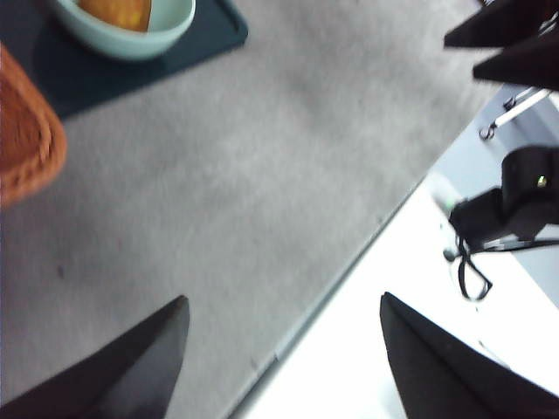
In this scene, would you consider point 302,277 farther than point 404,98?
No

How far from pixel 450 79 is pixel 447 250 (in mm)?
329

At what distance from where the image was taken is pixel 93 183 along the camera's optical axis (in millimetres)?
308

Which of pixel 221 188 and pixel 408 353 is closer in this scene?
pixel 408 353

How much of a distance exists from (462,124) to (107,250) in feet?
1.838

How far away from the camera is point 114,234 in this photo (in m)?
0.303

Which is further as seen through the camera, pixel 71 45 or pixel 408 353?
pixel 71 45

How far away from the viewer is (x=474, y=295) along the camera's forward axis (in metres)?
0.489

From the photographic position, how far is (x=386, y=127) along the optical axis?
0.530 meters

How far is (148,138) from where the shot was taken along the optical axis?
1.137ft

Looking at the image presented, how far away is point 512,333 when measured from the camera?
19.65 inches

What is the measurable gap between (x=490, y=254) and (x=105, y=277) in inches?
18.78

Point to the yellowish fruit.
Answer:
[118, 10]

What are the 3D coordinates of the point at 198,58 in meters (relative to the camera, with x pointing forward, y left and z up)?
(0.403, 0.088, 0.154)

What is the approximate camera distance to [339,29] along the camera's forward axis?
0.556m

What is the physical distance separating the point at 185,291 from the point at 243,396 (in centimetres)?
9.2

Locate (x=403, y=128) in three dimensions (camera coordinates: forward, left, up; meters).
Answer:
(0.548, -0.161, 0.112)

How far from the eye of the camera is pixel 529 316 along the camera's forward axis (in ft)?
1.742
